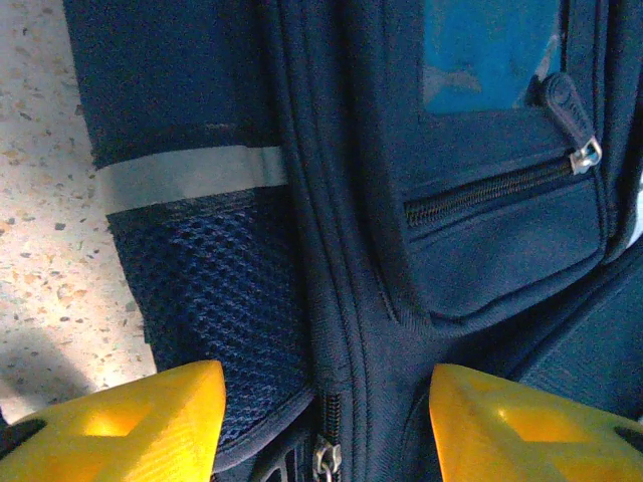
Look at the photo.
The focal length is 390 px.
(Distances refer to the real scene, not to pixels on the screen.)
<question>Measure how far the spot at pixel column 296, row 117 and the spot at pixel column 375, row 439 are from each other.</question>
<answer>Roughly 10.1 centimeters</answer>
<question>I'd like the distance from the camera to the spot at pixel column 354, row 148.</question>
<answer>Roughly 10.2 centimeters</answer>
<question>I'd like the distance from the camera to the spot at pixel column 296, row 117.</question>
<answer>Roughly 9.4 centimeters</answer>
